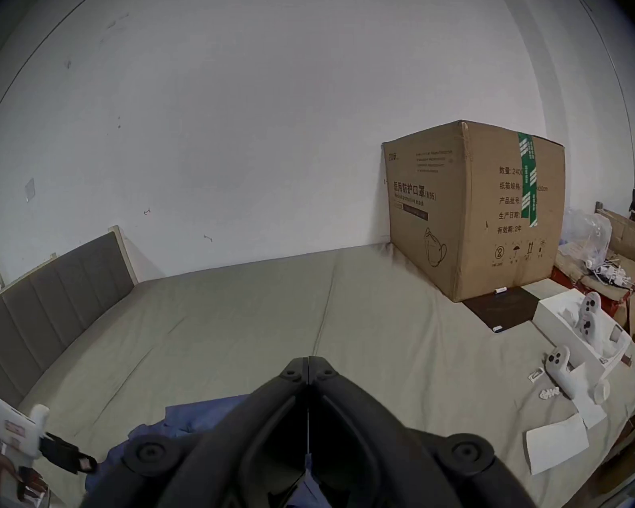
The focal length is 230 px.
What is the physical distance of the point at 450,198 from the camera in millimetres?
549

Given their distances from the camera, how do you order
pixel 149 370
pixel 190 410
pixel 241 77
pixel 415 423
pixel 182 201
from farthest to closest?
pixel 182 201
pixel 241 77
pixel 149 370
pixel 190 410
pixel 415 423

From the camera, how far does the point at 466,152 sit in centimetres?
44.2

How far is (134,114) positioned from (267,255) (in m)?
1.109

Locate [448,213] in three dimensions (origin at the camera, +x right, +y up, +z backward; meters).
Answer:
(0.371, 0.117, -0.571)

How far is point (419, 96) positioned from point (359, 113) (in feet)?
1.143

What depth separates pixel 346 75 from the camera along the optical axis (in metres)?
0.858

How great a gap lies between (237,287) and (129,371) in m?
0.513

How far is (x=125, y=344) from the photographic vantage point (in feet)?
1.758

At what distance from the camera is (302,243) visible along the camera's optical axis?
44.32 inches

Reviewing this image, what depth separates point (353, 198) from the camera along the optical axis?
1.070 metres

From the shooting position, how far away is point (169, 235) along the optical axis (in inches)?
41.62

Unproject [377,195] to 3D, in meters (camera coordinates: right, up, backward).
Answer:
(0.298, 0.287, -1.074)

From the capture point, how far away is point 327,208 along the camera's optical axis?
3.542 feet

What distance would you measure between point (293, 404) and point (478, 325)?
0.587 metres

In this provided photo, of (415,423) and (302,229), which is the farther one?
(302,229)

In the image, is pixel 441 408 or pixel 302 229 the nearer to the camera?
pixel 441 408

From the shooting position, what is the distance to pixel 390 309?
1.960 ft

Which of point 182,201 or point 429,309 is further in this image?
point 182,201

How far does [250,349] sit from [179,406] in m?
0.220

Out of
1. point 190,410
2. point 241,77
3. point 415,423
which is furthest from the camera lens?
point 241,77

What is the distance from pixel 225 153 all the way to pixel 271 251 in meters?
0.537

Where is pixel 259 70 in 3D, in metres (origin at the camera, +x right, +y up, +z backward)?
(-0.258, 0.870, -0.823)
